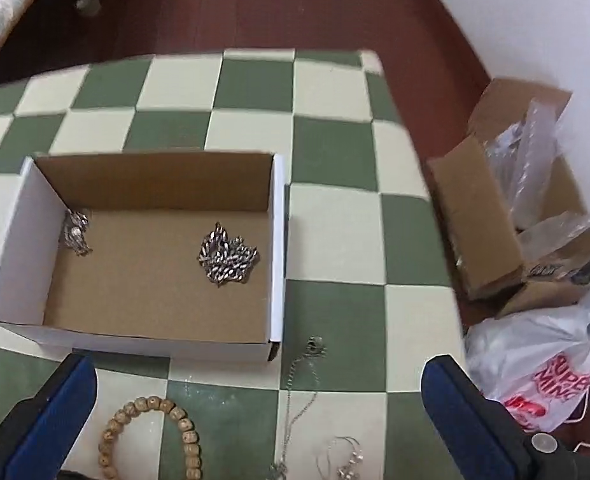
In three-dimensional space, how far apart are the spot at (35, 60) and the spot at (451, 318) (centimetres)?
Somewhere around 133.4 centimetres.
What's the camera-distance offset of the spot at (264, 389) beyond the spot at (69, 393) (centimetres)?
Around 16.5 centimetres deeper.
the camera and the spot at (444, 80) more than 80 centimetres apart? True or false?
True.
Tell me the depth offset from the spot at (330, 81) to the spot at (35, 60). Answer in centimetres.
About 59.1 centimetres.
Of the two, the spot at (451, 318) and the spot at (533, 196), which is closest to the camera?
The spot at (451, 318) sits closer.
